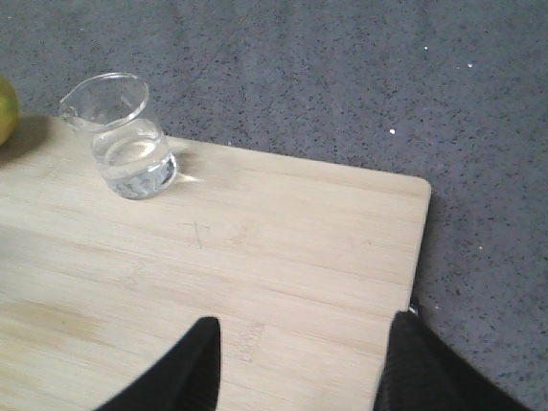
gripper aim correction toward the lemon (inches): left by 8; up by 1
